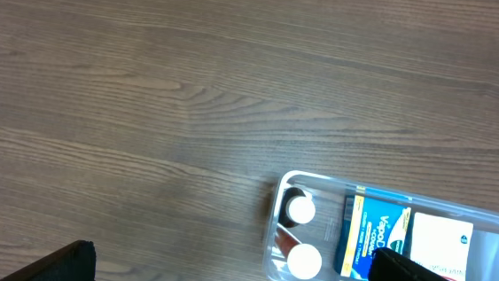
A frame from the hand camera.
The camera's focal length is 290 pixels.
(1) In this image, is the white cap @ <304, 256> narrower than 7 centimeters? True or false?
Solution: True
